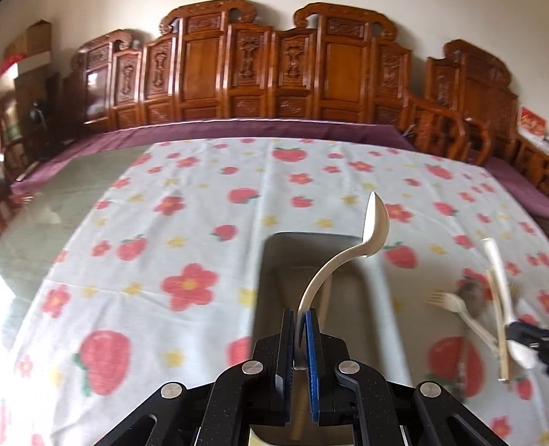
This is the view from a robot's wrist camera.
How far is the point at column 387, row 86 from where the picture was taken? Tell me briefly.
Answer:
Roughly 43.6in.
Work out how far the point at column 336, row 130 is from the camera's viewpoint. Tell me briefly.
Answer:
About 42.1in.
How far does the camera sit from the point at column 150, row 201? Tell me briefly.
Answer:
The depth is 17.2in.
